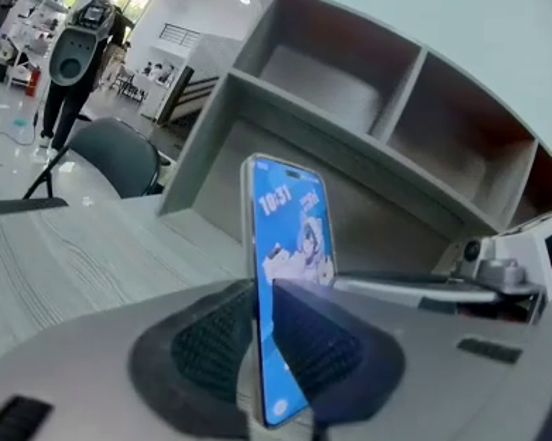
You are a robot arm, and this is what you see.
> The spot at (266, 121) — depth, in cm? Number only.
41.6
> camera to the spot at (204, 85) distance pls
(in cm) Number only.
327.7
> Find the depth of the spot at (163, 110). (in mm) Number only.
2842
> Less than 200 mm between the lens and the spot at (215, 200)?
No.
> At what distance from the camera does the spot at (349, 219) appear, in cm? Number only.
45.5
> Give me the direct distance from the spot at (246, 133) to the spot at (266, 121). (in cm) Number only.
5.4
